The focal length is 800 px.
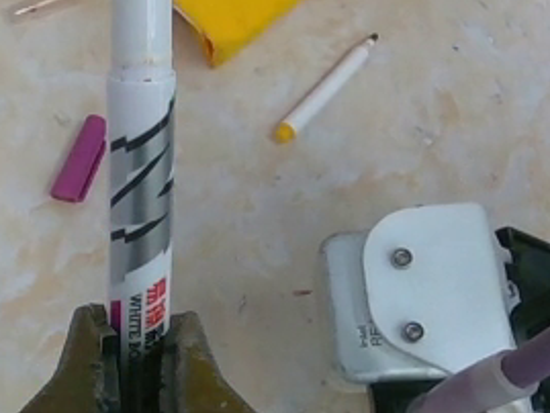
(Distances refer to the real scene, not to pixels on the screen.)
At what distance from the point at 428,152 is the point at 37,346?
0.225 m

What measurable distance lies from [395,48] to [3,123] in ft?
0.703

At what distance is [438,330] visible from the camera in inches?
8.23

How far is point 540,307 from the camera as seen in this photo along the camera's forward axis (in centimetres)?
25.7

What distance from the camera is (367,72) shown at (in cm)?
42.8

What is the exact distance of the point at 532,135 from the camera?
0.464 meters

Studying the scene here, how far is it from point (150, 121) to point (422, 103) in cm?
34.5

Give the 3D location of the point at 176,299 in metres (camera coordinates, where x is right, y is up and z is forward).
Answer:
(-0.043, -0.041, 0.347)

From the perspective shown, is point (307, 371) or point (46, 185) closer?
point (46, 185)

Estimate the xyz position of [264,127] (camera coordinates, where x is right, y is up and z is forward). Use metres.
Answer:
(-0.006, 0.038, 0.392)

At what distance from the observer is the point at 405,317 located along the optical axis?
210mm

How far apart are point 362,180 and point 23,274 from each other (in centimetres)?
17.5

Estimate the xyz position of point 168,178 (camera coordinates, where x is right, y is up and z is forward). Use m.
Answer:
(-0.015, 0.004, 0.114)

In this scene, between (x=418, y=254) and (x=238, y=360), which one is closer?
(x=418, y=254)

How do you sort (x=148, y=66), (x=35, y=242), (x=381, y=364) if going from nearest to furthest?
(x=148, y=66), (x=381, y=364), (x=35, y=242)

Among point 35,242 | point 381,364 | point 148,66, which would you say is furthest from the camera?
point 35,242

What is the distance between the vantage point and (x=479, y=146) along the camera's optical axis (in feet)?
1.462

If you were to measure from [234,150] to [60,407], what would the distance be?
291 millimetres

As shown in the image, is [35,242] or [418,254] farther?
[35,242]

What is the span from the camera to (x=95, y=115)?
1.135ft

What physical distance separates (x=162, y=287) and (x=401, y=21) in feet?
1.170

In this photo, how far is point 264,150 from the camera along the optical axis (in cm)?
38.8

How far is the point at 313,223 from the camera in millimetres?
388
